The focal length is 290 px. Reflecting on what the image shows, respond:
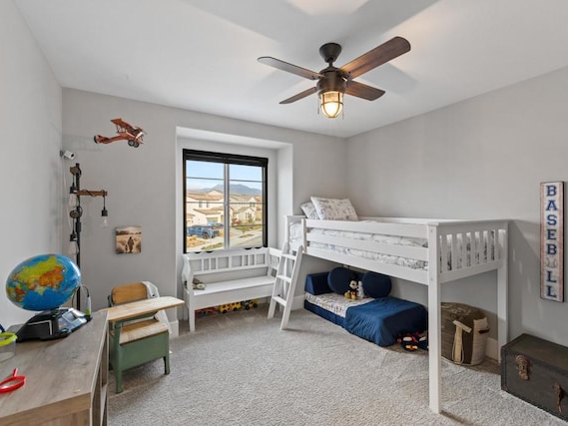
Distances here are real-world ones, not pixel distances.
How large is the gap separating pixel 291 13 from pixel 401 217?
2.78 metres

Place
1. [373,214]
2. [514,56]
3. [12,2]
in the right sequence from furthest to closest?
[373,214] → [514,56] → [12,2]

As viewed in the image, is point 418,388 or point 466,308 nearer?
point 418,388

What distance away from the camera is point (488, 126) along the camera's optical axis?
276 cm

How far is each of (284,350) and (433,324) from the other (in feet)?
4.82

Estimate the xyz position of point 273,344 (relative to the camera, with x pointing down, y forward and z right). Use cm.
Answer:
(137, 302, -11)

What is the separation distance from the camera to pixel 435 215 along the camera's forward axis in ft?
10.8

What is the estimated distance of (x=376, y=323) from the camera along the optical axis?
2959 mm

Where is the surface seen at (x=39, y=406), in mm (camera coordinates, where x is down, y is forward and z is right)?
(566, 869, -712)

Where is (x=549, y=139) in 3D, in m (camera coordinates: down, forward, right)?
(-0.63, 2.37, 2.25)

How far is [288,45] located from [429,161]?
7.22 ft

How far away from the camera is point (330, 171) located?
4469 millimetres

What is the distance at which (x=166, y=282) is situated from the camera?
3256 mm

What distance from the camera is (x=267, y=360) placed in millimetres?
2702

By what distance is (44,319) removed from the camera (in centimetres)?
131

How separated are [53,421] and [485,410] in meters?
2.48

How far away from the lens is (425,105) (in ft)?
10.2

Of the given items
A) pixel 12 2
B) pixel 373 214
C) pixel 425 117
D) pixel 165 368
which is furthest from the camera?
pixel 373 214

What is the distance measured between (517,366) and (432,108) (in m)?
2.58

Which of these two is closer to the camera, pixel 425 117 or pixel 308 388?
pixel 308 388

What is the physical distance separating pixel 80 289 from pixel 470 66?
4.06 m

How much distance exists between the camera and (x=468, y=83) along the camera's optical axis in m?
2.56
